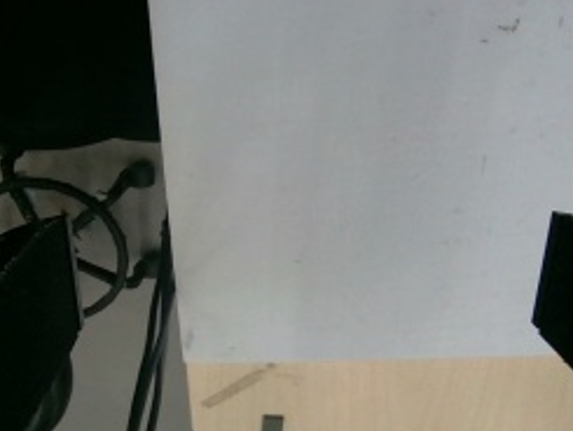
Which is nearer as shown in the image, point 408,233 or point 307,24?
point 307,24

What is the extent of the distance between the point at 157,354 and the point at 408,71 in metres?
0.293

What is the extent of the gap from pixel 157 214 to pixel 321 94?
83.0 cm

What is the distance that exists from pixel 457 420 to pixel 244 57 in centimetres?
41.7

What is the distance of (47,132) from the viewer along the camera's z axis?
1.540 ft

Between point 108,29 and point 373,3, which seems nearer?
point 373,3

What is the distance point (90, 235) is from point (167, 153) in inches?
33.34

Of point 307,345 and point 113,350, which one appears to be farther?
point 113,350

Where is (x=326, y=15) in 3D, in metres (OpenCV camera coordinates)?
(0.026, -0.134, 0.340)

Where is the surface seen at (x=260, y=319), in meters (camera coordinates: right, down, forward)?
(-0.023, 0.089, 0.439)

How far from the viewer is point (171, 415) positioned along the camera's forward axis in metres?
1.416

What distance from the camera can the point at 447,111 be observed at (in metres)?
0.374

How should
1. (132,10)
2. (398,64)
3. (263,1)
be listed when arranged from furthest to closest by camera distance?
(132,10), (398,64), (263,1)

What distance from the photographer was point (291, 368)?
1.611 feet

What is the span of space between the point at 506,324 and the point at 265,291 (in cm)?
21.3

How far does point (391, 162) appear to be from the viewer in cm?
38.7

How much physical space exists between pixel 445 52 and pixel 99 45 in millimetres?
280

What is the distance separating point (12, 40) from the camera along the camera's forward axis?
41.3cm

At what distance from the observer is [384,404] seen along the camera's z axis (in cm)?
51.7

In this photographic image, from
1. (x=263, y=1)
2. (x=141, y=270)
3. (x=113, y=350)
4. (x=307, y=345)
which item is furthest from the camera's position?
(x=113, y=350)

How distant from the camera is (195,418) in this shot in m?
0.509

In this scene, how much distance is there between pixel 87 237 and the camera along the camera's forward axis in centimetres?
113.3

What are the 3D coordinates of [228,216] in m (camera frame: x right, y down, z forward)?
(-0.046, 0.001, 0.395)
